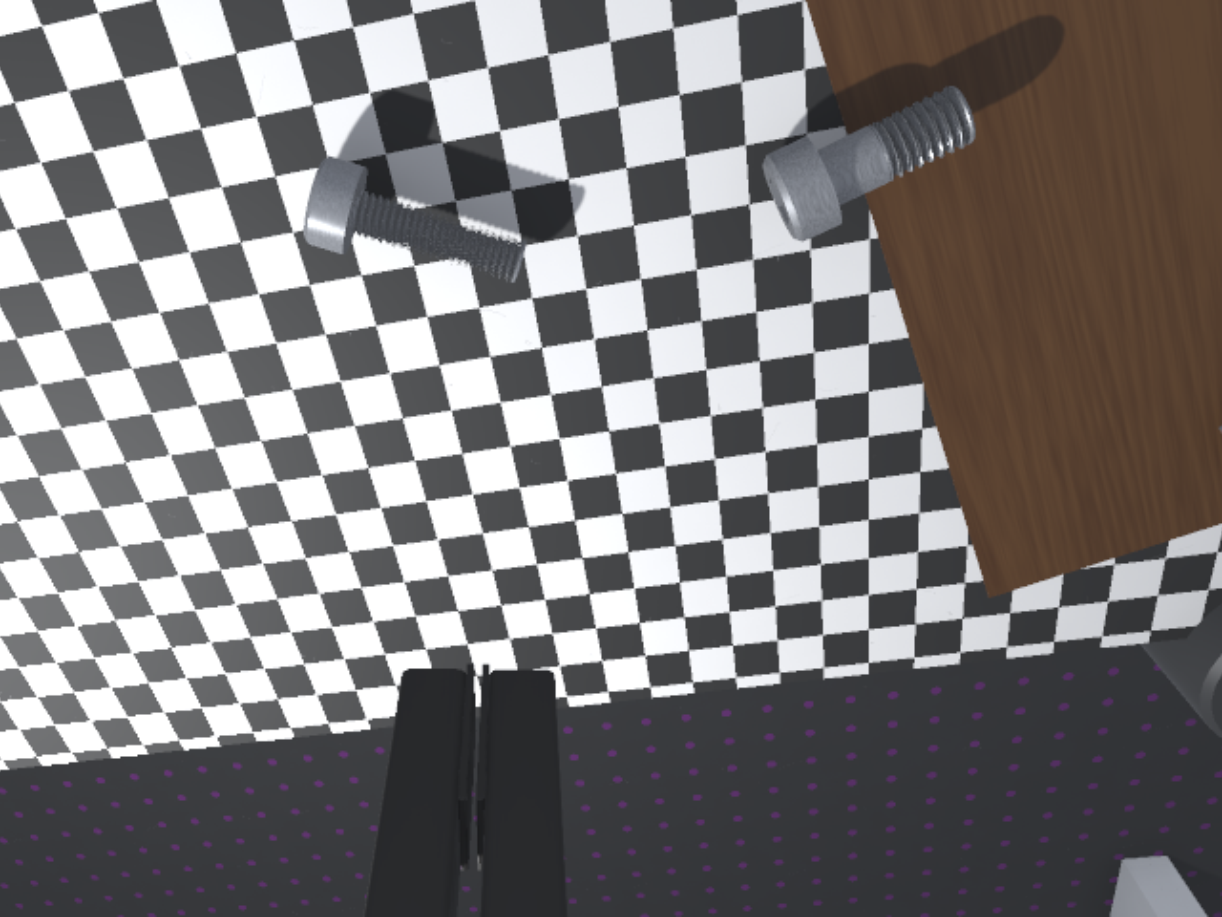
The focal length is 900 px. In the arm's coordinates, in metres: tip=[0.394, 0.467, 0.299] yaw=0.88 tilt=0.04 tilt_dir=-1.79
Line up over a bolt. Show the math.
Bolt: pixel (369, 214)
Spot straight below the gripper: (525, 202)
Gap right in the picture ≈ -0.052 m
Gap up in the picture ≈ 0.001 m
Picture right, in the arm's axes = (cos(yaw), sin(yaw)) = (cos(0.88), sin(0.88)) = (0.637, 0.771)
Picture up, in the arm's axes = (-sin(yaw), cos(yaw)) = (-0.771, 0.637)
Move = gap right × picture right + gap up × picture up = -0.052 × (0.637, 0.771) + 0.001 × (-0.771, 0.637) = (-0.034, -0.039) m
Target = tip + move = (0.394, 0.467) + (-0.034, -0.039) = (0.360, 0.428) m
Length of the move = √((-0.034)² + (-0.039)²) = 0.052 m
Already lined up (within 0.02 m)? 0.052 ≥ 0.02, so no
